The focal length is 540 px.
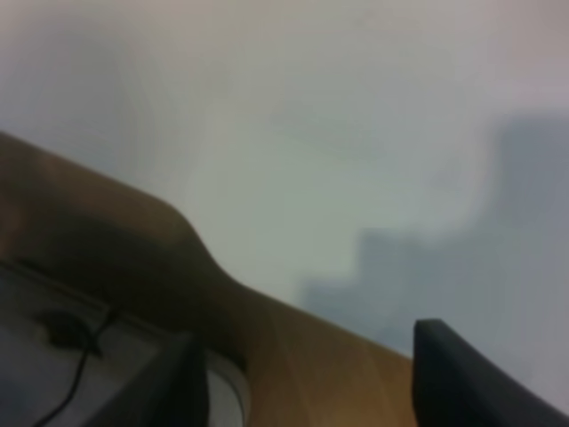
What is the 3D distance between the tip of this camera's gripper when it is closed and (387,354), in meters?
0.198

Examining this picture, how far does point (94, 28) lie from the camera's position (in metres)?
0.318

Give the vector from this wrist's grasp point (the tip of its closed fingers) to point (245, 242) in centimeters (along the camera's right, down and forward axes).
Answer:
(-2.6, -1.4, 18.9)

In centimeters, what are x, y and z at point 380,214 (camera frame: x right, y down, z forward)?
(5.3, 0.0, 30.5)

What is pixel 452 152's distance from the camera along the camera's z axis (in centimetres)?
30.5

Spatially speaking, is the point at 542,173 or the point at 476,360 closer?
the point at 476,360

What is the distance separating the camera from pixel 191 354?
105 mm

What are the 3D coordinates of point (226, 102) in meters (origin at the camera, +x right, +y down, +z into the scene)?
(-0.035, -0.064, 0.311)

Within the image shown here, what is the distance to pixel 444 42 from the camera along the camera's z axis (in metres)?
0.309

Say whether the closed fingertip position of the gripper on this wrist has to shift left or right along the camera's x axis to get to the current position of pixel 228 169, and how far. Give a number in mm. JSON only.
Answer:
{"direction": "left", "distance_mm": 36}

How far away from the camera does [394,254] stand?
0.304 m

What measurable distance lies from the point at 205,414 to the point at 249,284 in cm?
19.4

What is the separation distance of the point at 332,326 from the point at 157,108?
0.522ft

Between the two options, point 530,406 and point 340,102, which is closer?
point 530,406

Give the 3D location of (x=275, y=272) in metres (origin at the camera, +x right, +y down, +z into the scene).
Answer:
(-0.006, 0.033, 0.307)

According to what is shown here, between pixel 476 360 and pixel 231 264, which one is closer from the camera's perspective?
pixel 476 360

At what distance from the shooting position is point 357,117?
1.014ft

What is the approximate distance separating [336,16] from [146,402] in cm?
27.1

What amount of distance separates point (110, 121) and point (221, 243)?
96mm

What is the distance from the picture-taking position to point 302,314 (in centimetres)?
31.3

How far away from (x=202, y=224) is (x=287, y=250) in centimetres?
5.1

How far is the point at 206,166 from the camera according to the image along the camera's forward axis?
0.310 meters

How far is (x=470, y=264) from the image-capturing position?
0.301 meters

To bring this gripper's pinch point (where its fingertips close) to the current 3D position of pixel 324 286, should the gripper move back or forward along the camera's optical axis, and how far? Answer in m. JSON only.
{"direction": "forward", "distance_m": 0.186}

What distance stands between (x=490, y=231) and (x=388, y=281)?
0.062m
